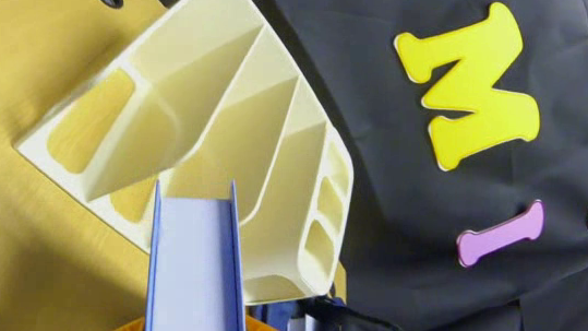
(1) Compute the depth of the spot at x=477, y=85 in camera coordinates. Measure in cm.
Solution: 62.9
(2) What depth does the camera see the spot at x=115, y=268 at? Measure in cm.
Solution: 24.7
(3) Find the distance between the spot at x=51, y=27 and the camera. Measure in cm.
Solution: 26.6
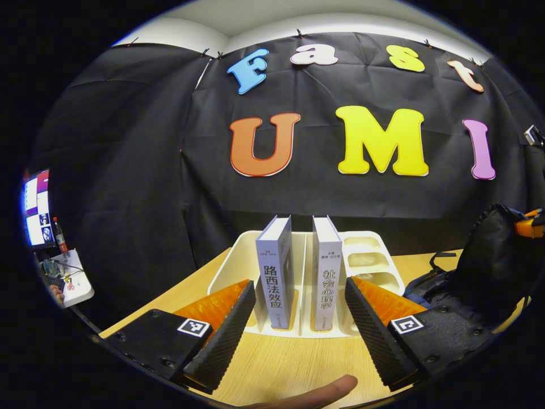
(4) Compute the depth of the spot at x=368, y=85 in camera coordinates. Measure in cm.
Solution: 48.0
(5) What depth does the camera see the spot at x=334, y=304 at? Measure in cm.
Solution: 23.6
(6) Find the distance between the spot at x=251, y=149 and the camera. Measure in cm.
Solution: 67.3
